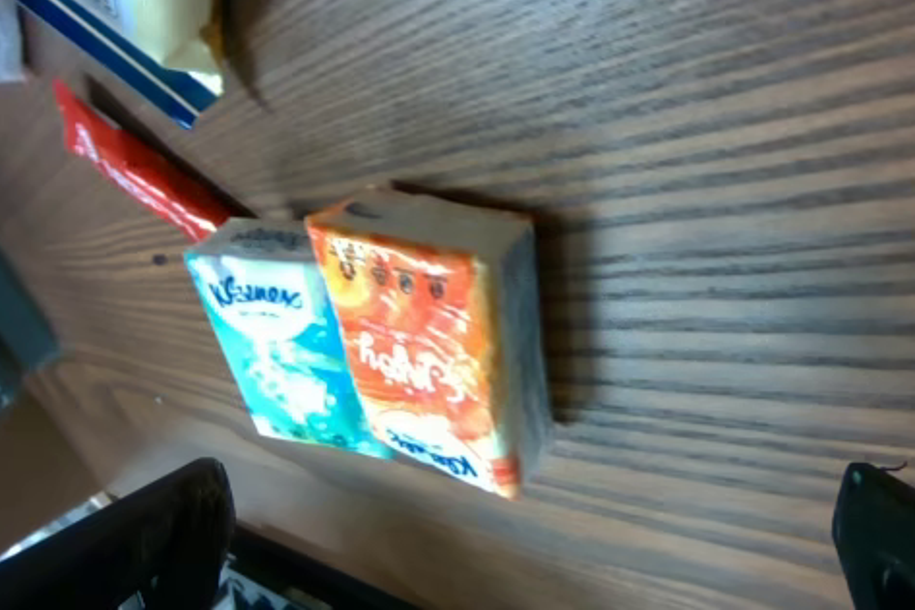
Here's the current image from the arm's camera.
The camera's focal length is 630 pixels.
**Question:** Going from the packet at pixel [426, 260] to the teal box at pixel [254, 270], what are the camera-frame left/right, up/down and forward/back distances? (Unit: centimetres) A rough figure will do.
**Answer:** Left 5 centimeters; down 0 centimeters; forward 4 centimeters.

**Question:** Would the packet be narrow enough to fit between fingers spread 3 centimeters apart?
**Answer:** No.

